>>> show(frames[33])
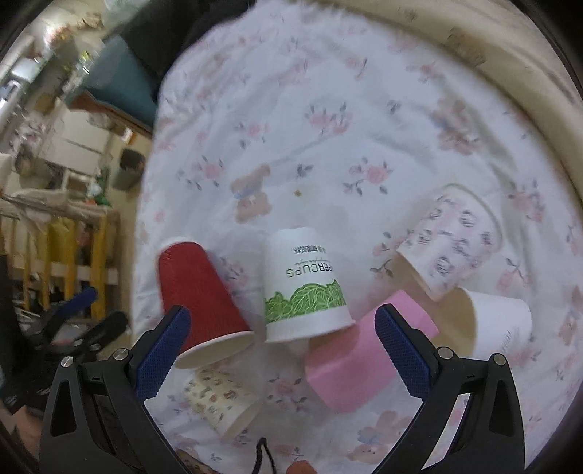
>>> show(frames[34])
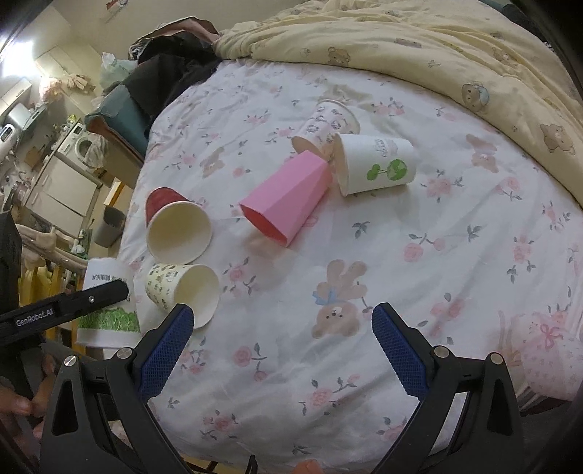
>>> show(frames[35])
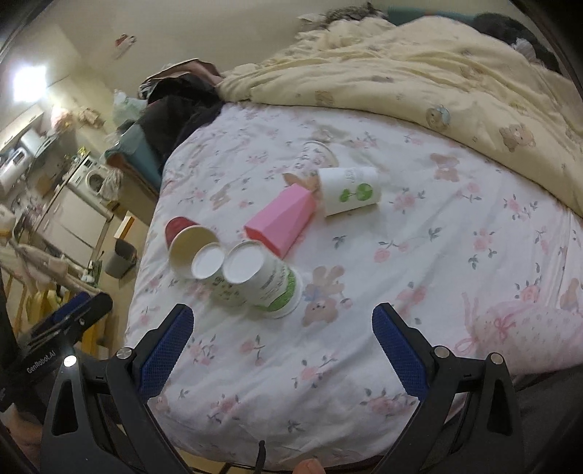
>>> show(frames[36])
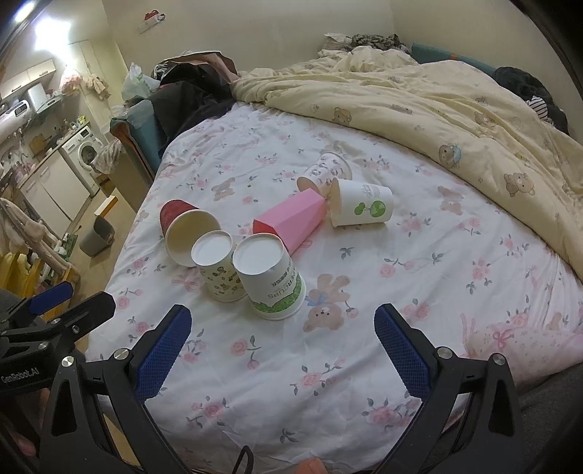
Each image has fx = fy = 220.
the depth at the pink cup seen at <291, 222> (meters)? In this image, the depth of the pink cup seen at <291, 222> is roughly 0.275 meters.
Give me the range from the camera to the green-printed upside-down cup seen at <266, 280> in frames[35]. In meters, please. From the lens, the green-printed upside-down cup seen at <266, 280> in frames[35] is about 0.222 meters away.
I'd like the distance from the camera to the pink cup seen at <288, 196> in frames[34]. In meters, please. The estimated depth of the pink cup seen at <288, 196> in frames[34] from the camera is 0.212 meters.
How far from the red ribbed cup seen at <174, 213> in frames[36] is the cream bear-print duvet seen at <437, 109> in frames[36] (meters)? Going straight from the cream bear-print duvet seen at <437, 109> in frames[36] to the red ribbed cup seen at <174, 213> in frames[36] covers 0.639 meters.
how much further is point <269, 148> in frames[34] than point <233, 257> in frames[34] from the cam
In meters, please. Measured from the camera, point <269, 148> in frames[34] sits behind point <233, 257> in frames[34] by 0.062 meters.
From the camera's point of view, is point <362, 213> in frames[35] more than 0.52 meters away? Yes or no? no
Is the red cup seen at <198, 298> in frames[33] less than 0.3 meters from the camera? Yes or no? yes
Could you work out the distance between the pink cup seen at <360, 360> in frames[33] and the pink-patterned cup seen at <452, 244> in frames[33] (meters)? The distance of the pink cup seen at <360, 360> in frames[33] from the pink-patterned cup seen at <452, 244> in frames[33] is about 0.100 meters.
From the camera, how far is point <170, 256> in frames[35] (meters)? Relative to the camera, point <170, 256> in frames[35] sits at a depth of 0.300 meters.
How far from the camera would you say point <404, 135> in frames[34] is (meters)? From where the picture was taken, point <404, 135> in frames[34] is about 0.246 meters away.
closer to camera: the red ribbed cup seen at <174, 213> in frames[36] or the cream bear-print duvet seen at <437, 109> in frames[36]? From the camera's viewpoint, the closer of the red ribbed cup seen at <174, 213> in frames[36] and the cream bear-print duvet seen at <437, 109> in frames[36] is the red ribbed cup.
